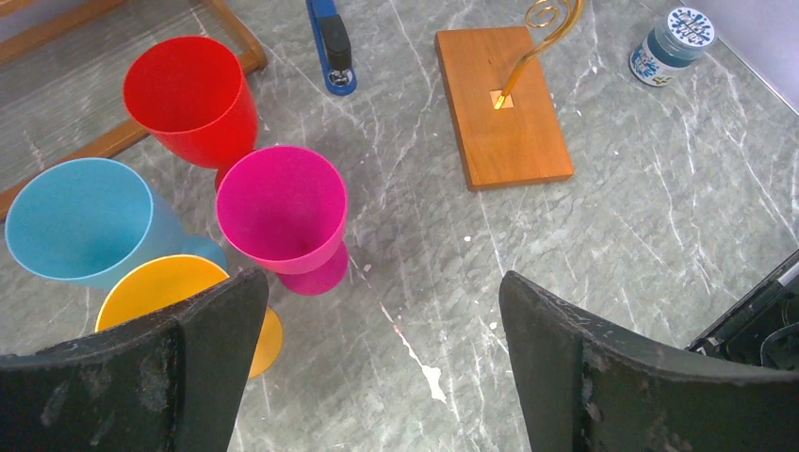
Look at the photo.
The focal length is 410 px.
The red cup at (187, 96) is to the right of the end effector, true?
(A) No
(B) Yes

A

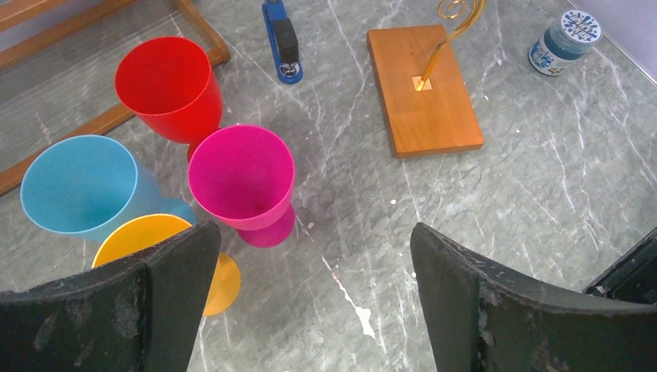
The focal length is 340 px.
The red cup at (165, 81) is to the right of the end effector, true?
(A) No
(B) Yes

A

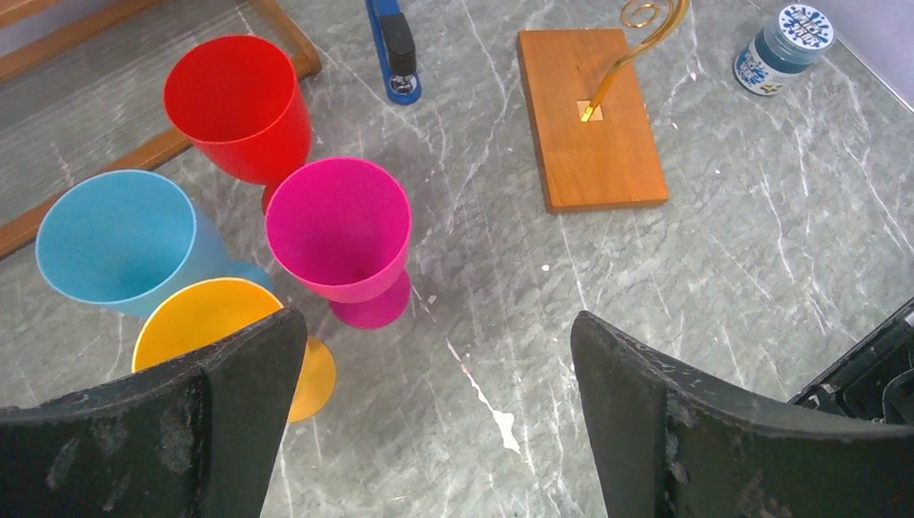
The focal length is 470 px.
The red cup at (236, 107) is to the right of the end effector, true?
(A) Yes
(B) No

B

